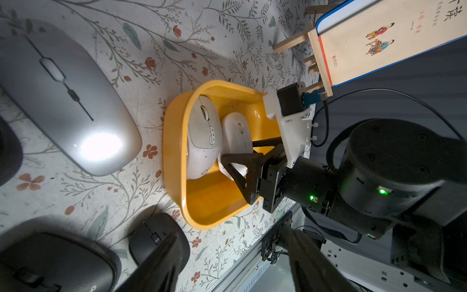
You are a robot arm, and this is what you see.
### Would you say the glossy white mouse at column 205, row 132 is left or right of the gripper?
For the glossy white mouse at column 205, row 132, it's left.

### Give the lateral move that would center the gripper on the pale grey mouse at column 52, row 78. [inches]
My estimate is 4.9 in left.

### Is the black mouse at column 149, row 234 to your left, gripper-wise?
yes

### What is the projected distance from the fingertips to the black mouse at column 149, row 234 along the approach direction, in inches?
2.5 in from the fingertips.

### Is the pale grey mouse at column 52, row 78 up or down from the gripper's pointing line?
The gripper should go up.

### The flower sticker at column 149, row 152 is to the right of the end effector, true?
no

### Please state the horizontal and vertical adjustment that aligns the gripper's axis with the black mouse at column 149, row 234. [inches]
You'd move 3.8 in left and 3.3 in down.

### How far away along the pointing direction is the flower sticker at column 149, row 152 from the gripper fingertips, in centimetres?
About 10.7 cm, forward only.

